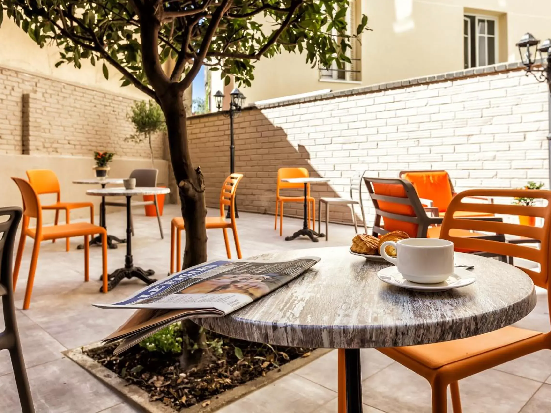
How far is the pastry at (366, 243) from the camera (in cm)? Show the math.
Edges: (350, 245), (378, 245)
True span ≈ 6.2 cm
Span in pixels = 378 - 350 = 28 px
Focal length ≈ 420 px
Depth = focal length · true span / span in pixels = 420 · 6.2 / 28 = 93.0 cm
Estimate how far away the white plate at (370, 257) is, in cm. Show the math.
Edges: (350, 253), (386, 260)
True span ≈ 7.7 cm
Span in pixels = √((386 - 350)² + (260 - 253)²) = 37 px
Depth = focal length · true span / span in pixels = 420 · 7.7 / 37 = 87.4 cm
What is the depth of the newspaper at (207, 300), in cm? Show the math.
Edges: (103, 339), (320, 259)
True span ≈ 35.1 cm
Span in pixels = √((320 - 103)² + (339 - 259)²) = 231 px
Depth = focal length · true span / span in pixels = 420 · 35.1 / 231 = 63.8 cm
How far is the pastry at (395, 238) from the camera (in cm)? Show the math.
Edges: (405, 232), (388, 255)
True span ≈ 6.3 cm
Span in pixels = √((405 - 388)² + (255 - 232)²) = 29 px
Depth = focal length · true span / span in pixels = 420 · 6.3 / 29 = 91.2 cm
